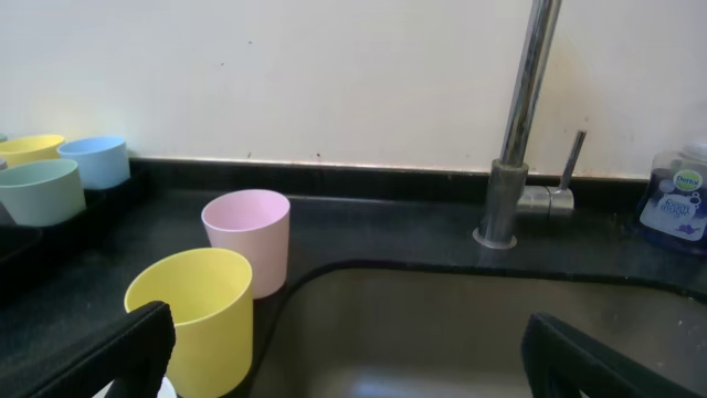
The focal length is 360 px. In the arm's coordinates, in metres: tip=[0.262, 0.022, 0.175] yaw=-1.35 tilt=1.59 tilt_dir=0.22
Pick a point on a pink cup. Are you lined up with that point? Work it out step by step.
Pink cup: at (248, 240)
Going straight down, the gripper lands: below the picture
Error right in the picture ≈ -0.091 m
Error up in the picture ≈ 0.171 m
Picture right, in the arm's axes = (cos(yaw), sin(yaw)) = (cos(-1.35), sin(-1.35)) = (0.219, -0.976)
Picture up, in the arm's axes = (-sin(yaw), cos(yaw)) = (0.976, 0.219)
Move = error right × picture right + error up × picture up = -0.091 × (0.219, -0.976) + 0.171 × (0.976, 0.219) = (0.147, 0.126) m
New position = tip + move = (0.262, 0.022) + (0.147, 0.126) = (0.409, 0.148) m
Length of the move = √(0.147² + 0.126²) = 0.194 m
Lined up (within 0.02 m)? 0.194 ≥ 0.02, so no
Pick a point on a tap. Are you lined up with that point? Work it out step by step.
Tap: at (520, 122)
Going straight down, the gripper lands: below the picture
Error right in the picture ≈ 0.162 m
Error up in the picture ≈ 0.287 m
Picture right, in the arm's axes = (cos(yaw), sin(yaw)) = (cos(-1.35), sin(-1.35)) = (0.219, -0.976)
Picture up, in the arm's axes = (-sin(yaw), cos(yaw)) = (0.976, 0.219)
Move = error right × picture right + error up × picture up = 0.162 × (0.219, -0.976) + 0.287 × (0.976, 0.219) = (0.316, -0.095) m
New position = tip + move = (0.262, 0.022) + (0.316, -0.095) = (0.578, -0.073) m
Length of the move = √(0.316² + (-0.095)²) = 0.330 m
Lined up (within 0.02 m)? 0.330 ≥ 0.02, so no
